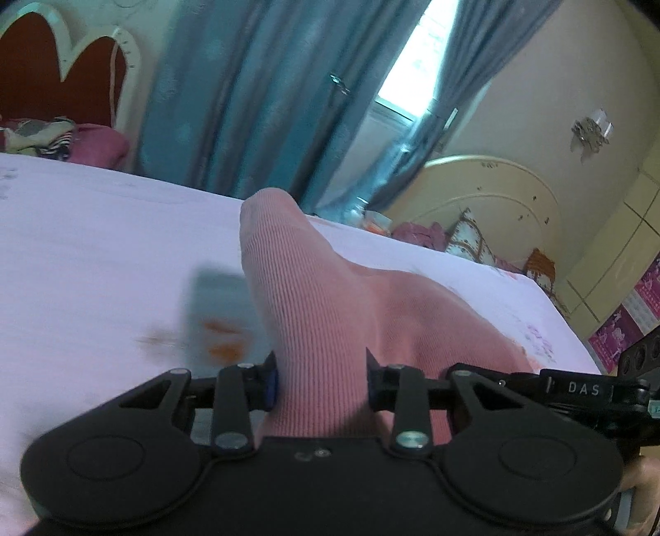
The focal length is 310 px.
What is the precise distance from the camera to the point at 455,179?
139.7cm

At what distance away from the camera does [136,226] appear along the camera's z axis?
0.301m

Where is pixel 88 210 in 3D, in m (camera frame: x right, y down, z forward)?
(-0.272, -0.081, 0.279)

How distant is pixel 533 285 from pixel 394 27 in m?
1.066

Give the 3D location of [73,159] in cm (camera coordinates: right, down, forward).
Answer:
(-85.3, -41.9, 74.6)

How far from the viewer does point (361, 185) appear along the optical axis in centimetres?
135.2

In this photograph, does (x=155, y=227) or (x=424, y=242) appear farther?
(x=424, y=242)

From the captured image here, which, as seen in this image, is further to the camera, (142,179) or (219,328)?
(142,179)

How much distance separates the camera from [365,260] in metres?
0.461

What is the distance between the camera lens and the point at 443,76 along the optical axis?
101.9cm

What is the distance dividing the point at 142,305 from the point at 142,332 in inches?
1.18

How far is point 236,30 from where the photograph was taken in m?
0.787

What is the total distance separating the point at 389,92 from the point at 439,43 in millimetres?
354

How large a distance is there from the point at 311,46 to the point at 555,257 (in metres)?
2.223

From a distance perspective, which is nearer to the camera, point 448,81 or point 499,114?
point 448,81

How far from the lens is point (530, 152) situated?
1362 millimetres

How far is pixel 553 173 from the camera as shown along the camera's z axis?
1.437 m

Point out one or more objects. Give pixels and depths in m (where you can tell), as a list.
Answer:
- red heart-shaped headboard (62,74)
- bed (103,248): 0.258 m
- pink ribbed knit garment (330,297)
